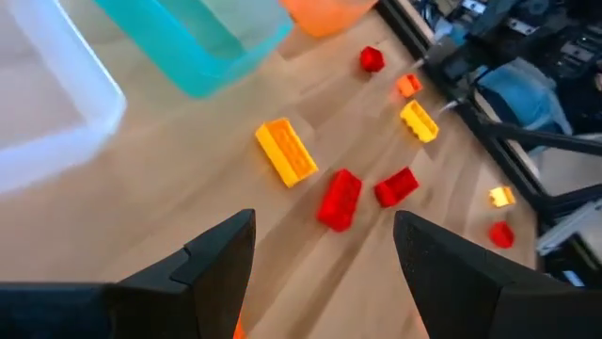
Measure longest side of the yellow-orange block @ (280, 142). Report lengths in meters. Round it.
0.07 m

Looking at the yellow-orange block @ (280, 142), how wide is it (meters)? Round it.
0.04 m

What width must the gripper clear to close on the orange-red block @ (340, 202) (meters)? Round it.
0.04 m

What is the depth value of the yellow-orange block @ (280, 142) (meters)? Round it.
0.31 m

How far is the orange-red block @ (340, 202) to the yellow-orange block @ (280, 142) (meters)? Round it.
0.09 m

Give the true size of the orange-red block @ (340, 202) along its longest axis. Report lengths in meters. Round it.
0.07 m

